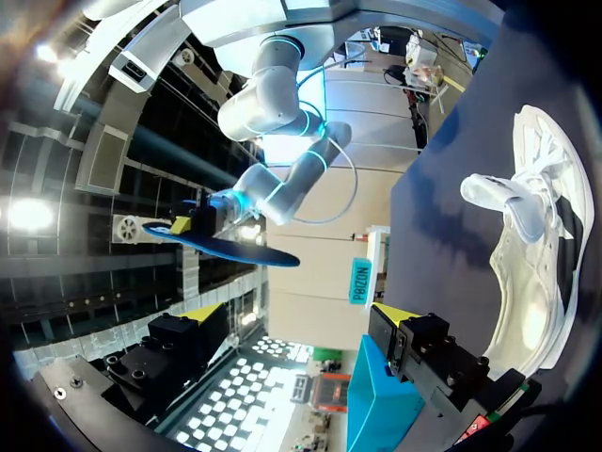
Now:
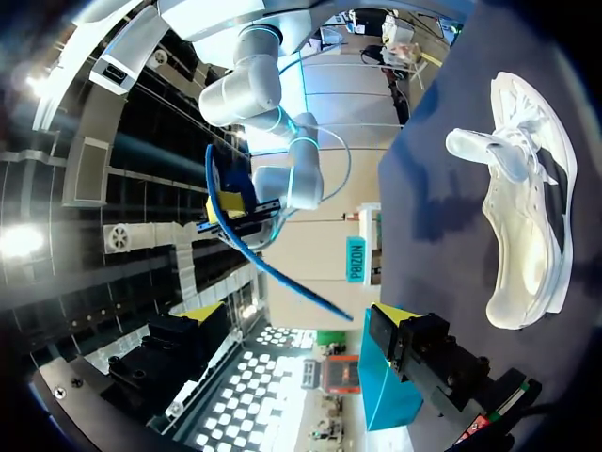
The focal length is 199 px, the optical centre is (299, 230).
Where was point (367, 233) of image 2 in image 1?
[374, 255]
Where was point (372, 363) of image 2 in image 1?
[360, 387]
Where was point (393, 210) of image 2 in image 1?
[402, 237]
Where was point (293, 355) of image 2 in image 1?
[287, 367]
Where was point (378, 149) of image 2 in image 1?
[393, 171]
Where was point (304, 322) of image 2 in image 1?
[301, 336]
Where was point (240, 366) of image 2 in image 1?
[232, 372]
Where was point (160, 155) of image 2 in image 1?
[177, 154]
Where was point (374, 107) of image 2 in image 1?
[393, 129]
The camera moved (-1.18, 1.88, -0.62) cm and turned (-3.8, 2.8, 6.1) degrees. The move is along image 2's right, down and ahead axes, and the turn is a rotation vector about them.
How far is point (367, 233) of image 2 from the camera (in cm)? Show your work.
Same point in image 1: (374, 255)
Lens distortion: small
With the camera's turn undone = (374, 255) rotated by (3.8, -2.8, -6.1) degrees = (364, 234)
Parallax in x = 364 - 367 = -3 px, too small to triangulate
Depth ~ 173.6 cm
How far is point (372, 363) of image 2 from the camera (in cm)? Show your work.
Same point in image 1: (360, 387)
Lens distortion: too large to triangulate
Depth ~ 66.8 cm
